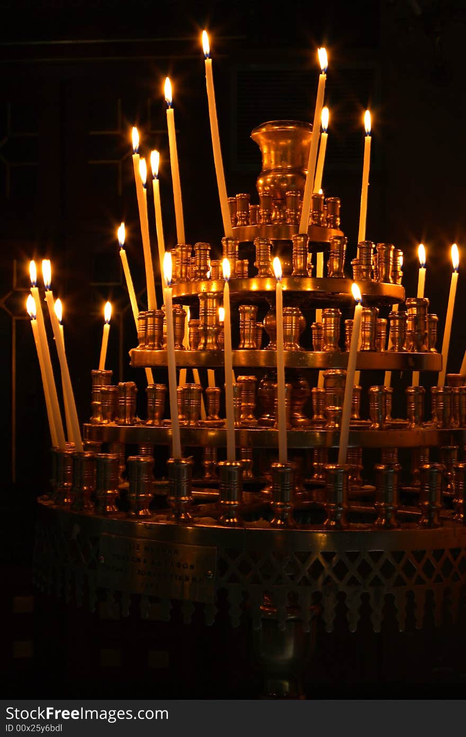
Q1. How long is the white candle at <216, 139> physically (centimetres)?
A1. 23 cm.

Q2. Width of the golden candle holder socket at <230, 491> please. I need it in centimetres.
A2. 2 cm.

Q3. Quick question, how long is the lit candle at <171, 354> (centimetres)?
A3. 21 cm.

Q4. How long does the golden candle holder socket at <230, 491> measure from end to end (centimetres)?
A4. 6 cm.

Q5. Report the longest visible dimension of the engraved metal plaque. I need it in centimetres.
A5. 11 cm.

